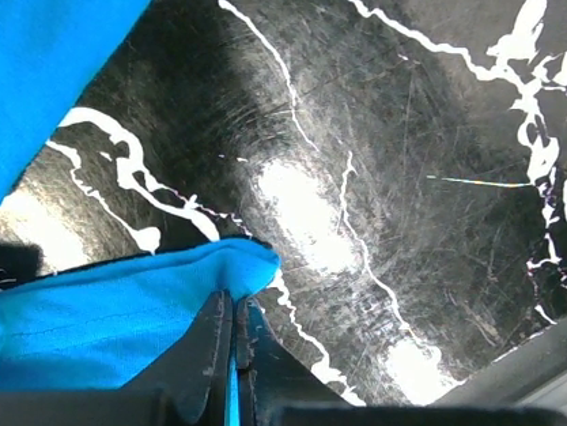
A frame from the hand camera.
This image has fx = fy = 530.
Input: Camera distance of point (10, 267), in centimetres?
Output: 13.6
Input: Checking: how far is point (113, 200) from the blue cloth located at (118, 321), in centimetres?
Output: 3.2
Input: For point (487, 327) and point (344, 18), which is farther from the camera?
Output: point (487, 327)
